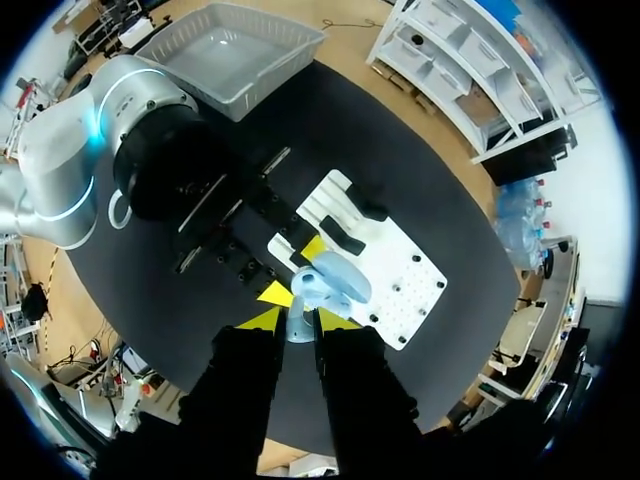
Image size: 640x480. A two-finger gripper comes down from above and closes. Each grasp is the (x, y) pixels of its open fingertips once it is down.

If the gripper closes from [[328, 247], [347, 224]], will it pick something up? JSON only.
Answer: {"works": true}

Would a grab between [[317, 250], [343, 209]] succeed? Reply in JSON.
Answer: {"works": true}

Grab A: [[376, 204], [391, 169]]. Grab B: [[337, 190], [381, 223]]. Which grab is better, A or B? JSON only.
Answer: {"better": "B", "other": "misses"}

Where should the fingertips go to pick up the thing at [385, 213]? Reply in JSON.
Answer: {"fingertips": [[350, 217], [369, 195]]}

